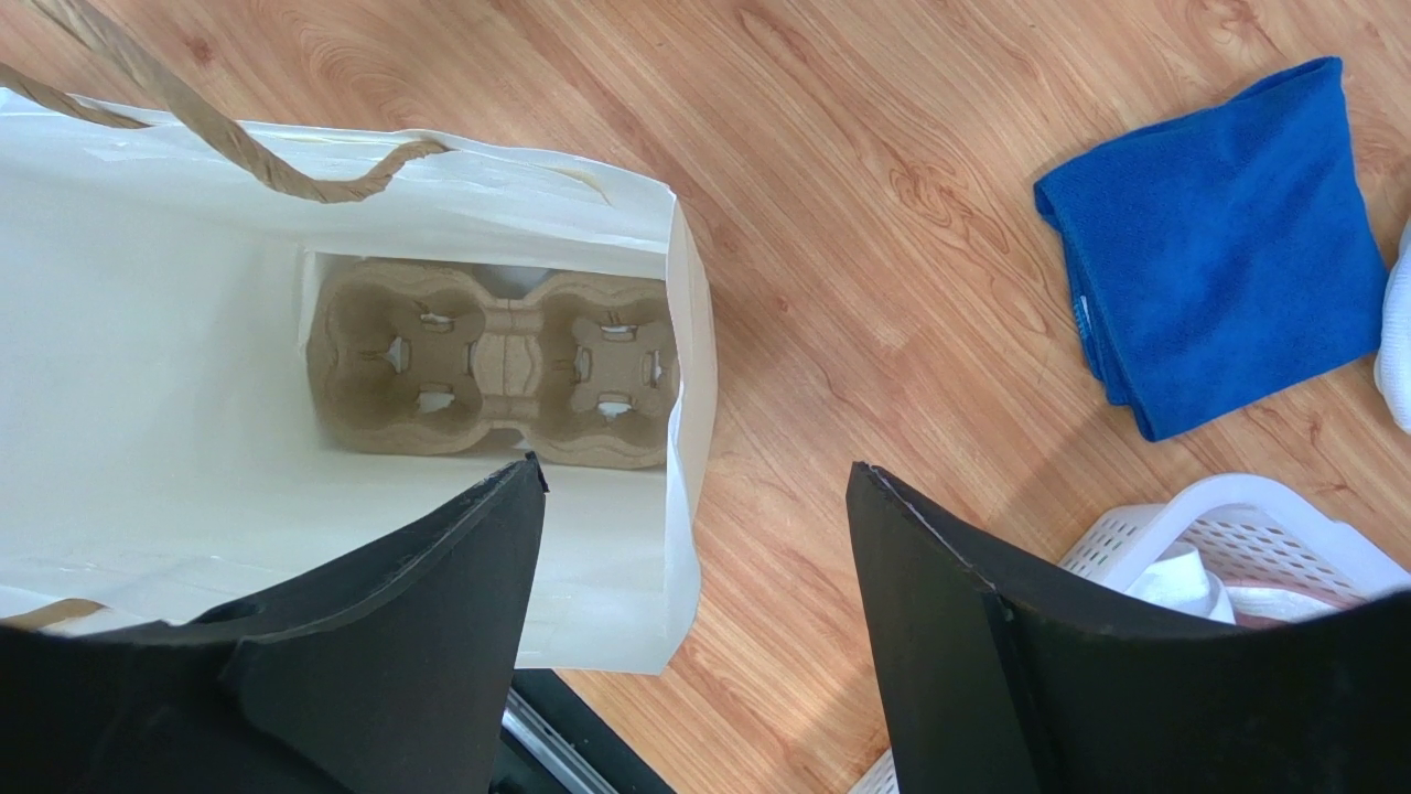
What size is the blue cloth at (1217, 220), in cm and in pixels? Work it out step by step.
True size ~ 16.2 cm
Endpoints: (1176, 118), (1285, 388)
Apparent size = sqrt((1285 - 1176)**2 + (388 - 118)**2) = 291 px
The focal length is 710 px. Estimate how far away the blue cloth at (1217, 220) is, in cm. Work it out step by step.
Distance from the camera = focal length * true size / apparent size = 710 * 16.2 / 291 = 39.5 cm
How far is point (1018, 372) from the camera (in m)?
0.421
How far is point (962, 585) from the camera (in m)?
0.085
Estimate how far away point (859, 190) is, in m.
0.412
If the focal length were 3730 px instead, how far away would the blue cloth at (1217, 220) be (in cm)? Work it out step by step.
Distance from the camera = focal length * true size / apparent size = 3730 * 16.2 / 291 = 207.6 cm
